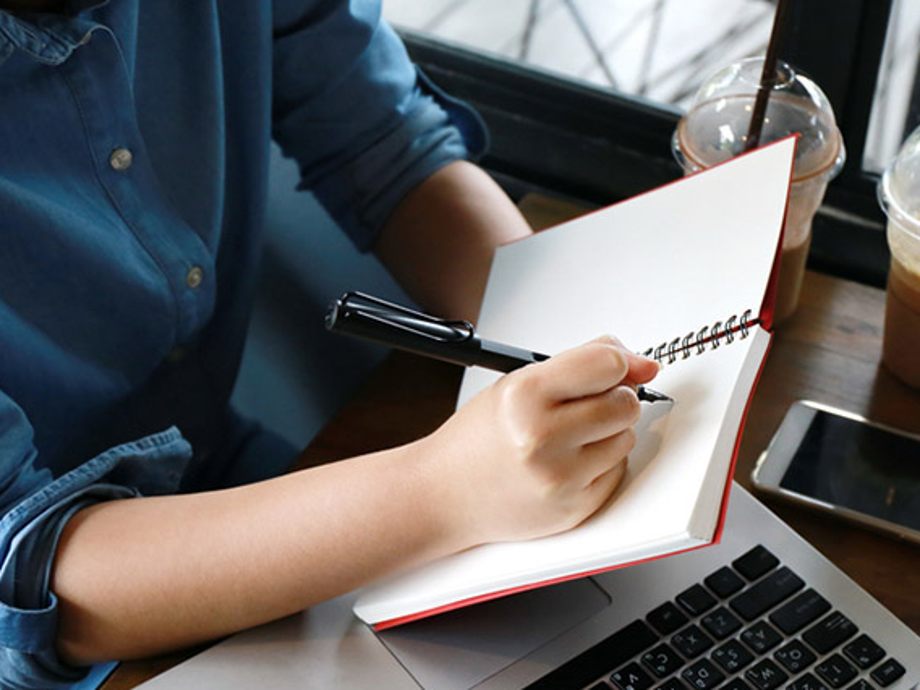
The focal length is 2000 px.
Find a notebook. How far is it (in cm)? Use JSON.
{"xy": [661, 313], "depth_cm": 85.0}
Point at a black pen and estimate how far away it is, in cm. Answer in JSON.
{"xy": [433, 336], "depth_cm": 82.0}
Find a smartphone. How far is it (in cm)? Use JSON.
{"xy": [906, 485], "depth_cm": 94.2}
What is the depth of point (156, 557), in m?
0.84
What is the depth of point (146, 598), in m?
0.83
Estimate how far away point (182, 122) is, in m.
0.94
